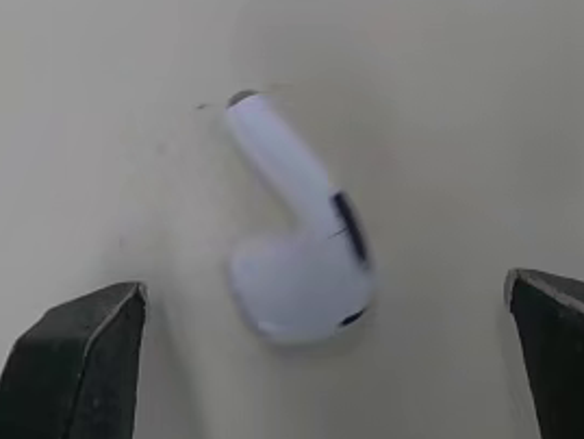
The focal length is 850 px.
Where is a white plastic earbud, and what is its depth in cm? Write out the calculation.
Position in the image: (305, 283)
Opposite edges: (298, 138), (303, 342)
Size in the image = √((303 - 298)² + (342 - 138)²) = 204 px
Actual size ≈ 2.5 cm
Depth = focal length · actual size / size in the image = 850 · 2.5 / 204 = 10.4 cm
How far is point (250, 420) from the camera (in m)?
0.11
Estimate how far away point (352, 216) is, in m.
0.10
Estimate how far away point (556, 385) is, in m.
0.09
